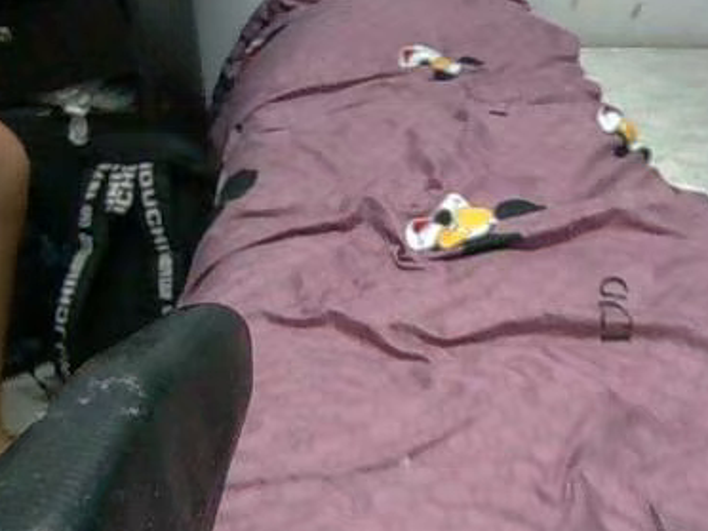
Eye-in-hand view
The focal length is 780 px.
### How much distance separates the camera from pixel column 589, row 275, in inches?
25.0

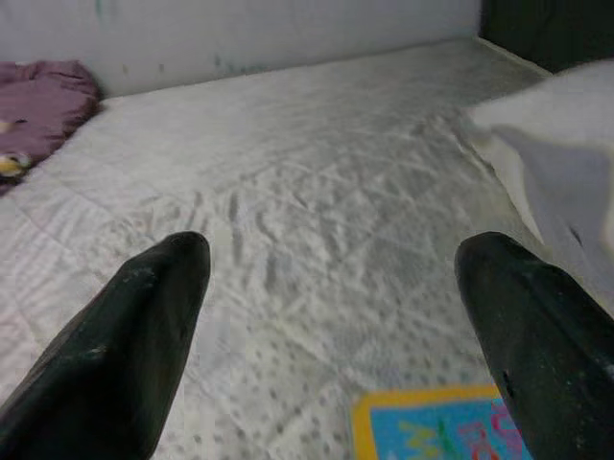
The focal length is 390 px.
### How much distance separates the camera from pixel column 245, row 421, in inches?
13.9

